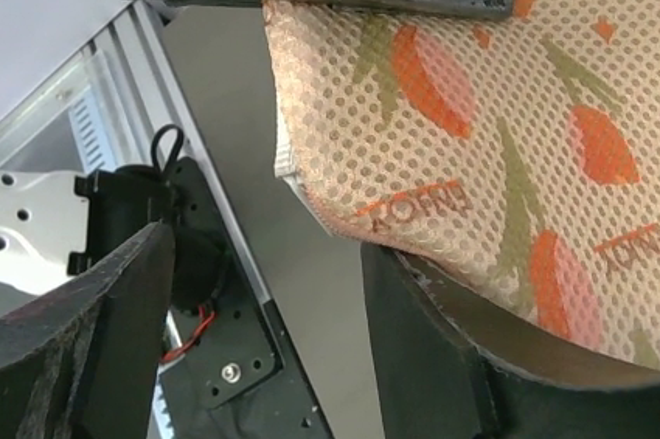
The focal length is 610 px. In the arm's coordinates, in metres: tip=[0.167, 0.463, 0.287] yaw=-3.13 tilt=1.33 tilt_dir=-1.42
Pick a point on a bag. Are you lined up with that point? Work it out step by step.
Bag: at (562, 134)
Spot straight below the gripper: (493, 348)
Error right in the image ≈ 0.068 m
Error up in the image ≈ 0.020 m
Image right, in the arm's axes = (cos(yaw), sin(yaw)) = (cos(-3.13), sin(-3.13)) = (-1.000, -0.012)
Image up, in the arm's axes = (-sin(yaw), cos(yaw)) = (0.012, -1.000)
Move = error right × image right + error up × image up = 0.068 × (-1.000, -0.012) + 0.020 × (0.012, -1.000) = (-0.068, -0.021) m
New position = tip + move = (0.167, 0.463) + (-0.068, -0.021) = (0.099, 0.442) m
Length of the move = √((-0.068)² + (-0.021)²) = 0.071 m
Lined up (within 0.02 m)? 0.071 ≥ 0.02, so no
